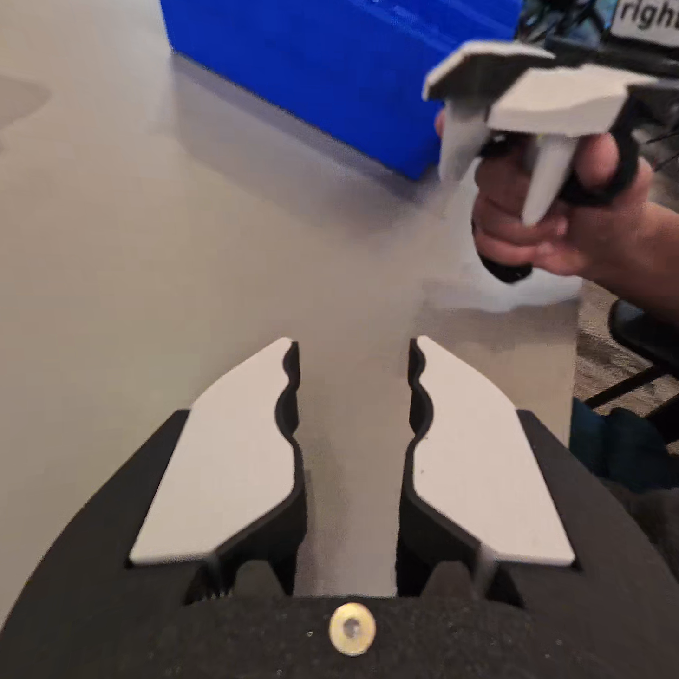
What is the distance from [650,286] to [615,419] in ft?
0.519

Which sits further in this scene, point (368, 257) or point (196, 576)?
point (368, 257)

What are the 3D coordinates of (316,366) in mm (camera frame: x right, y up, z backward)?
(-14, -18, -230)

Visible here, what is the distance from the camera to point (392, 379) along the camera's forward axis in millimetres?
237

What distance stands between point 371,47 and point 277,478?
32.9 centimetres

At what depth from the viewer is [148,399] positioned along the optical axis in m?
0.197

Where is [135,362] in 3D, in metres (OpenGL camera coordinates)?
(-0.109, -0.014, -0.207)

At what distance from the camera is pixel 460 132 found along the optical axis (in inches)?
7.54

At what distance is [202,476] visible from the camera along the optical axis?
0.074 meters

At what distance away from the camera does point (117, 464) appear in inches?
7.00

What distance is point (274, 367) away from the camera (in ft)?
0.357

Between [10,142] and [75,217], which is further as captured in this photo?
[10,142]

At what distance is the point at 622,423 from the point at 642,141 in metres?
3.102

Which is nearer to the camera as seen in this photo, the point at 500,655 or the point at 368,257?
the point at 500,655

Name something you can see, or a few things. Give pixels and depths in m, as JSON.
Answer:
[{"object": "blue bin", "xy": [321, 33], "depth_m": 0.304}, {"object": "grey table", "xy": [105, 238], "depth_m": 0.248}]

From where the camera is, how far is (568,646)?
0.043 m

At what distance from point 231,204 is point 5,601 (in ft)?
0.830

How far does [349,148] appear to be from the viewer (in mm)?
367
